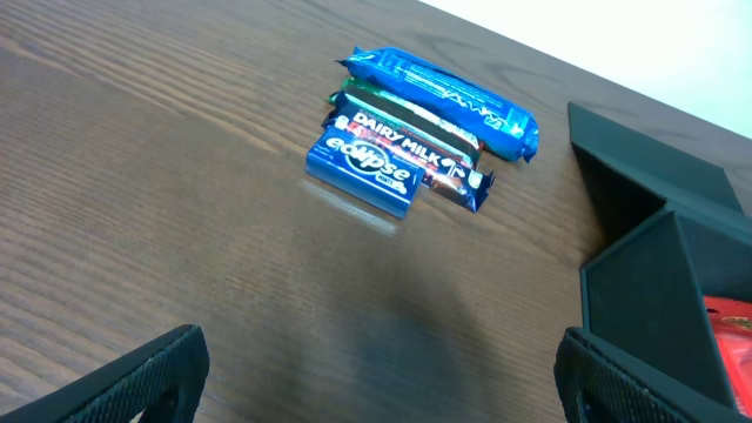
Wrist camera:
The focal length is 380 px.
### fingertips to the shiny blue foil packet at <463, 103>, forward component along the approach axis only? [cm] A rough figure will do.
Approximately 25 cm

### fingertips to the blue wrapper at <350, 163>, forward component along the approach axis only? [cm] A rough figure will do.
Approximately 18 cm

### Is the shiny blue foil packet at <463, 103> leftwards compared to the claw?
No

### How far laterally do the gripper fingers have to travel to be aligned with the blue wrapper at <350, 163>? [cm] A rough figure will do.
Left 2 cm

